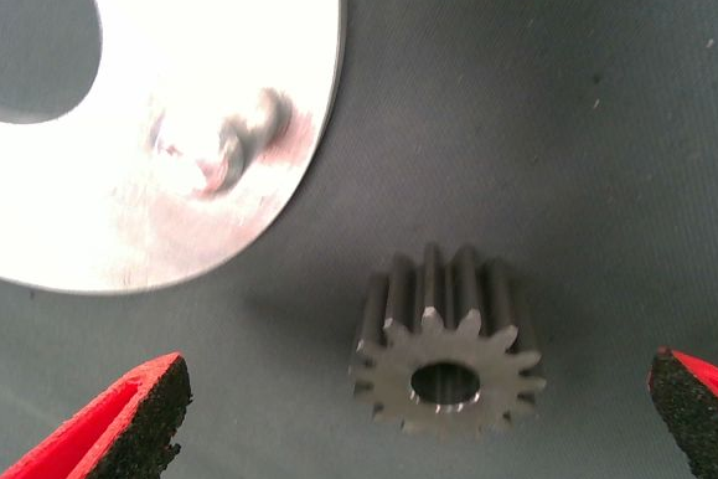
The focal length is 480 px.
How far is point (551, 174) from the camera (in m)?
0.10
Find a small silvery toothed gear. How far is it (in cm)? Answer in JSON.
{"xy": [445, 356], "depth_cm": 9.9}
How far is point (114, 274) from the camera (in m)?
0.12
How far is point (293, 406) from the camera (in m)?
0.15
